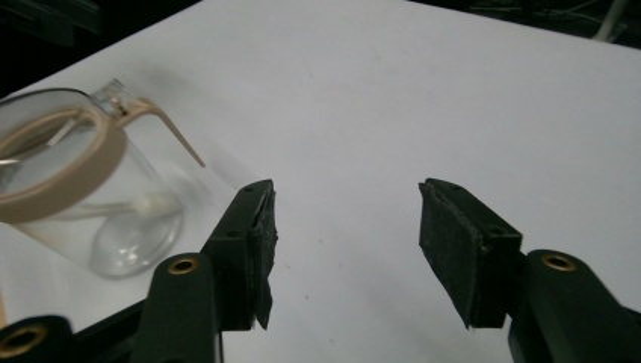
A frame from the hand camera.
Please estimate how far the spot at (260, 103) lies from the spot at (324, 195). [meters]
0.139 m
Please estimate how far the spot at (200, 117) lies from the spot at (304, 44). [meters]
0.154 m
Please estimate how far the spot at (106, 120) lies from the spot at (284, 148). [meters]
0.133 m
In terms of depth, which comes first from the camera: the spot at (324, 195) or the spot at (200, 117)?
The spot at (324, 195)
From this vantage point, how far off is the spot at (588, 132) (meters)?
0.244 m
